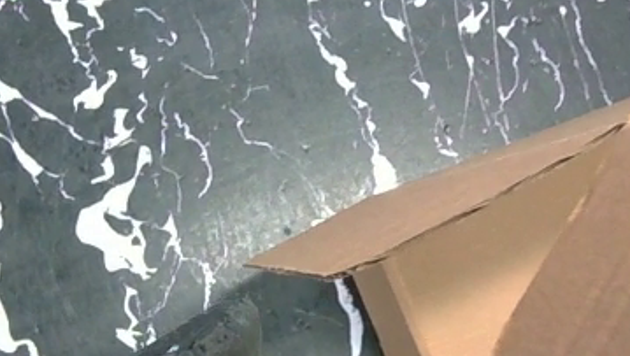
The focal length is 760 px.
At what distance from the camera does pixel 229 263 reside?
0.355 meters

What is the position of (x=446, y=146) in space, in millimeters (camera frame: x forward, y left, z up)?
(382, -68, 16)

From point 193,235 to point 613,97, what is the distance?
9.24 inches

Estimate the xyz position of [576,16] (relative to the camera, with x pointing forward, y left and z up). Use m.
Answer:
(0.409, -0.146, 0.090)

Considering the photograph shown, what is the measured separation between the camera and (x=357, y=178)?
37.3 cm

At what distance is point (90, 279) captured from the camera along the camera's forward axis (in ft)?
1.132

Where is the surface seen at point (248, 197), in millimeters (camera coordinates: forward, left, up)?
(362, 29, -9)

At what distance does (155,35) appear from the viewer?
14.60 inches

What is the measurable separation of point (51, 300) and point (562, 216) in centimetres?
24.4

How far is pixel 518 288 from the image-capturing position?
37.2 centimetres

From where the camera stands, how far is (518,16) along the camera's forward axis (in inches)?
15.89

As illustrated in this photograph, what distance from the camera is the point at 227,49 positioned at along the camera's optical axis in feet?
1.229

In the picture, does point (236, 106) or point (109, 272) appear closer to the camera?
point (109, 272)

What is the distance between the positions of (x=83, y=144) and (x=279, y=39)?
0.102m

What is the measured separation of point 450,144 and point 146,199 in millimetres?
147

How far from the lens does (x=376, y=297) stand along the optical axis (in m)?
0.333

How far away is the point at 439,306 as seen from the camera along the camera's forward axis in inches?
14.31

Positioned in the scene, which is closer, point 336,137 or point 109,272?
point 109,272

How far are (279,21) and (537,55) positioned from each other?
13.8 centimetres

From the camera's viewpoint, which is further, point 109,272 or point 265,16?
point 265,16

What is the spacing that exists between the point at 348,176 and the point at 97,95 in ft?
0.387
